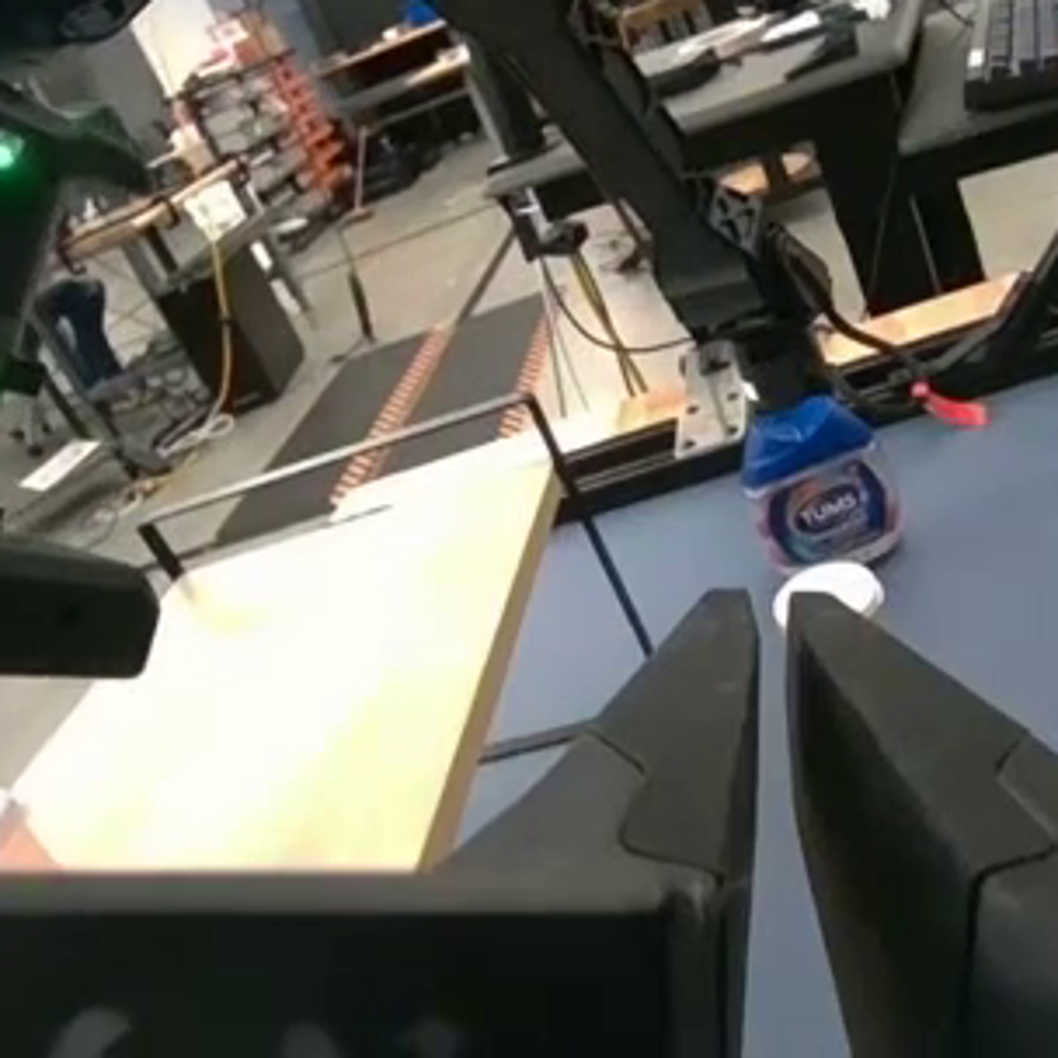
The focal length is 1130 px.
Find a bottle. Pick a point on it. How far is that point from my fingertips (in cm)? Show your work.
Where the fingertips would meet: pixel (772, 639), depth ≈ 11.0 cm
Bottle: pixel (816, 478), depth ≈ 57.0 cm
Ahead = object depth − fingertip depth = 57.0 − 11.0 = 46.0 cm
Right of the fingertips ≈ 6.5 cm
Down from the fingertips ≈ -0.1 cm
Distance = √(ahead² + right² + down²) = √(46.0² + 6.5² + (-0.1)²) = 46.5 cm
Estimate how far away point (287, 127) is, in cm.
408.2
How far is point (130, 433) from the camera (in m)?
3.928
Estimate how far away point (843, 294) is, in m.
1.253
